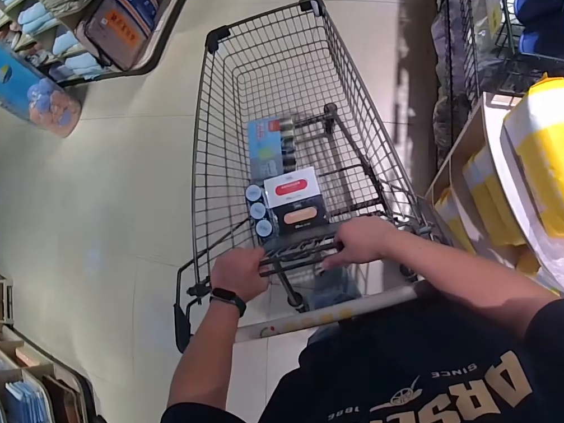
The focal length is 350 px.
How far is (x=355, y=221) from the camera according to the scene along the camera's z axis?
1.766 ft

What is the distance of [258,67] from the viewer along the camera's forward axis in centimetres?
109.6

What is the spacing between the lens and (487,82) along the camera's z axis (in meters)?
0.613

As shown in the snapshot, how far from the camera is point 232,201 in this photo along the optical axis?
942 mm

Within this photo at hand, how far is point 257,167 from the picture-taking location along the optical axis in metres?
1.088

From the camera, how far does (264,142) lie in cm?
108.3

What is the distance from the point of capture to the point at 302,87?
1102 millimetres

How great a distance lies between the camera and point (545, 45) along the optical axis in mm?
382

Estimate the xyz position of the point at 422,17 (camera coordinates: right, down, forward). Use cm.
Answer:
(65.9, -99.8, 144.9)

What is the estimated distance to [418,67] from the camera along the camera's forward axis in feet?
4.696

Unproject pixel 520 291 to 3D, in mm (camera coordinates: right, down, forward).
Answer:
(271, 100, 324)
